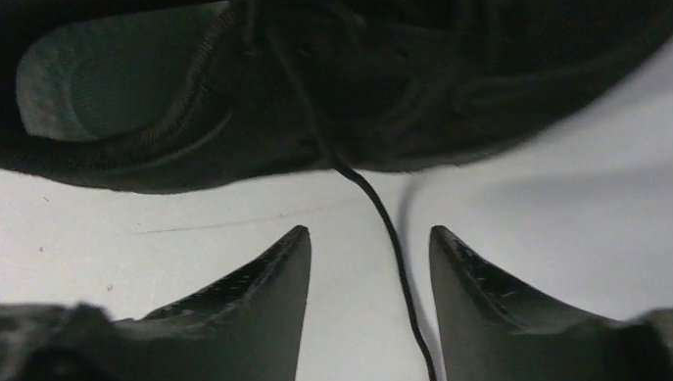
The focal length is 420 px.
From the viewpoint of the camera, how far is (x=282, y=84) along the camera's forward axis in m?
0.12

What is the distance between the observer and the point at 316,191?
0.22m

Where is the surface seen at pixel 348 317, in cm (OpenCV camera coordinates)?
(0.7, 6.9, 23.0)

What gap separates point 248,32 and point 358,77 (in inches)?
1.32

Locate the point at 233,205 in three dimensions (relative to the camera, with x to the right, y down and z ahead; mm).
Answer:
(-54, 8, 231)

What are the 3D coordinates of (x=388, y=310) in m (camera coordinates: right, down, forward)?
(0.028, 0.065, 0.226)

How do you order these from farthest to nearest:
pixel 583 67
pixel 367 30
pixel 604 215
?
pixel 604 215, pixel 583 67, pixel 367 30

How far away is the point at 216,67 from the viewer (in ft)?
0.38

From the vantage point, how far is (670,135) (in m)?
0.19

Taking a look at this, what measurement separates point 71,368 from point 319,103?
0.328 feet

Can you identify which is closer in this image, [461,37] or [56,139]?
[461,37]

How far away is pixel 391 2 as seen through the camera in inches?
4.66

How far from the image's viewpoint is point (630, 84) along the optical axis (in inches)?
7.51

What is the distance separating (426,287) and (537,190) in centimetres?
7.6

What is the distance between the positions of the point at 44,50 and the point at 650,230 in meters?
0.27

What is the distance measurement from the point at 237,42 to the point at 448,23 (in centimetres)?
6.2

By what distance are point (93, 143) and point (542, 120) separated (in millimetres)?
155

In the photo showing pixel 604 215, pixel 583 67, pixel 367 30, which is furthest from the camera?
pixel 604 215

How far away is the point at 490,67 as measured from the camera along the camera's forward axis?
0.13 m

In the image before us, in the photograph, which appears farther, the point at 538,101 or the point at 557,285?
the point at 557,285

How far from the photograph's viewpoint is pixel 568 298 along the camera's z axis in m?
0.21

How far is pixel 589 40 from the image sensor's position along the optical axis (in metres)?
0.13

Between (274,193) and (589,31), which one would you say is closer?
(589,31)
